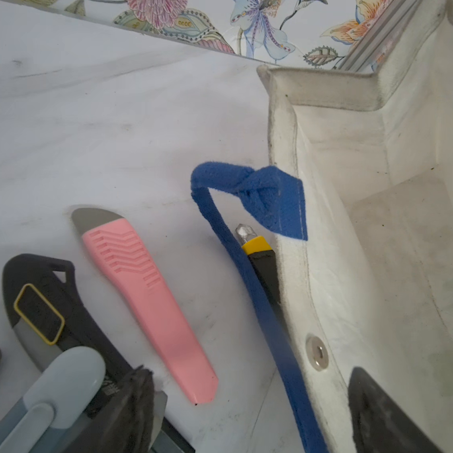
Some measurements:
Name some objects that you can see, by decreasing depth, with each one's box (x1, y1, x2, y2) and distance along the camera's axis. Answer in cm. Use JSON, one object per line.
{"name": "floral patterned paper", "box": [12, 0, 392, 69], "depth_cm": 53.1}
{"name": "pink utility knife", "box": [72, 208, 218, 404], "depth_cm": 19.5}

